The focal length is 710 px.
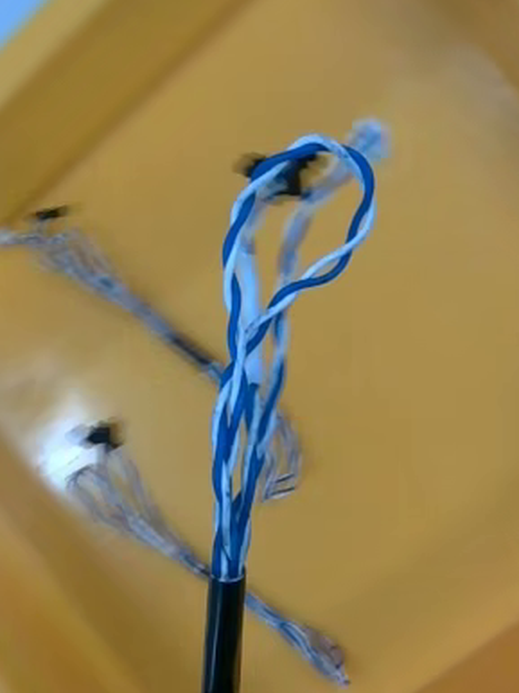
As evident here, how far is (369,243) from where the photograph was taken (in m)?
0.29

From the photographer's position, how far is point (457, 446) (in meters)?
0.29

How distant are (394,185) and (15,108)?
5.78 inches

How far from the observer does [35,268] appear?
0.31 m

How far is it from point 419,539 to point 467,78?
0.18 m

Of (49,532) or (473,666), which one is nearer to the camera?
(473,666)

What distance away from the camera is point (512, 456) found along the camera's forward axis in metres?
0.29

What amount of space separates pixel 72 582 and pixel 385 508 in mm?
141

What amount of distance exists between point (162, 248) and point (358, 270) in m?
0.08

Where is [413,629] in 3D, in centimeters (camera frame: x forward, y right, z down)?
(29.2, 6.4, 11.8)

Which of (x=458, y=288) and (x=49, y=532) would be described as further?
(x=49, y=532)

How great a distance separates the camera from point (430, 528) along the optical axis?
0.29 m

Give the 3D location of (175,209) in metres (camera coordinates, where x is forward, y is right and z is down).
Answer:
(0.298, -0.035, -0.057)

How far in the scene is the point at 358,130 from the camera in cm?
29.1

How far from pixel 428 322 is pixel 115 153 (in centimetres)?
14.7

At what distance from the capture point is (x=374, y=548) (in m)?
0.29

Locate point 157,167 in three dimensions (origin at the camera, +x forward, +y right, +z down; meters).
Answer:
(0.299, -0.043, -0.074)

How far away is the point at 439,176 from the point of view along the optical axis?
0.945ft

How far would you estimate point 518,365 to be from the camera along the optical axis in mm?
286

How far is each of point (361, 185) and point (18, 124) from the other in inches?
5.25
